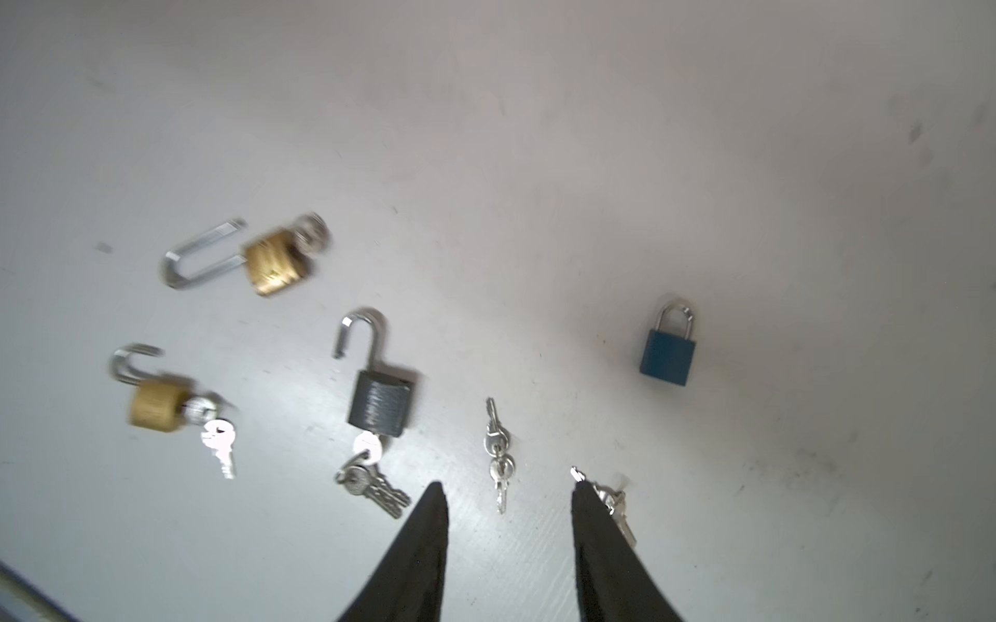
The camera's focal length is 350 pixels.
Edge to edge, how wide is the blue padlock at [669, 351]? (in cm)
2.6
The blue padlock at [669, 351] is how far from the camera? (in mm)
194
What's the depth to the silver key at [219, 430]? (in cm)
20.5
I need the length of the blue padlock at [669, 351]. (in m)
0.044
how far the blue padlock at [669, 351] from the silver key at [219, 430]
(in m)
0.264
